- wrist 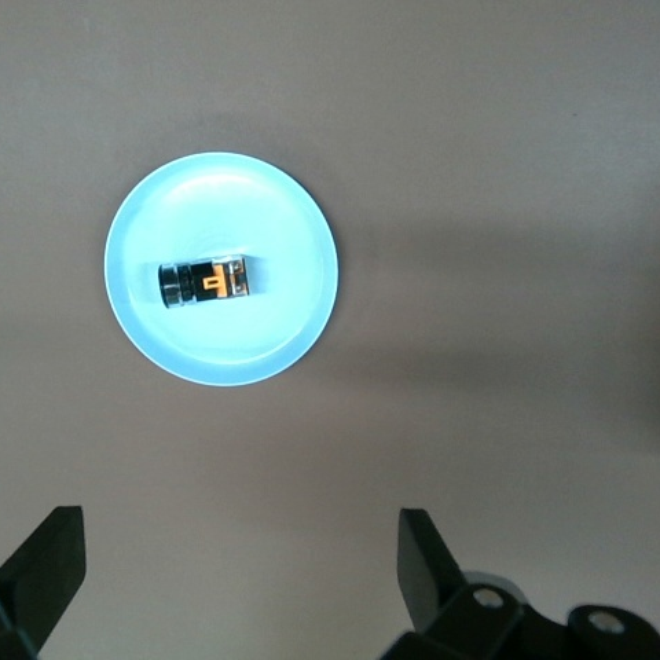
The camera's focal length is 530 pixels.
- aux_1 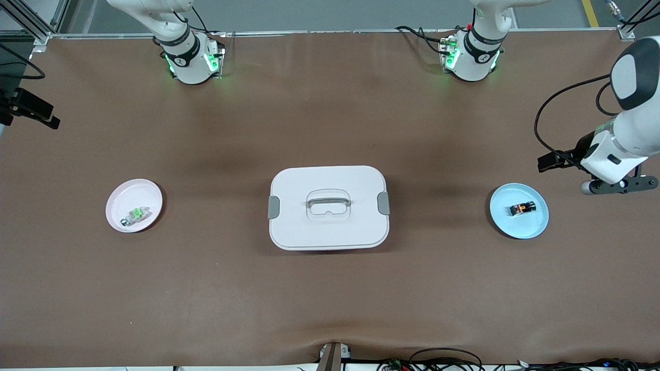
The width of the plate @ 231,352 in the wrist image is 18.6 cm.
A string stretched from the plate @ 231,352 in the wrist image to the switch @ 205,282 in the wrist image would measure 7.7 cm.
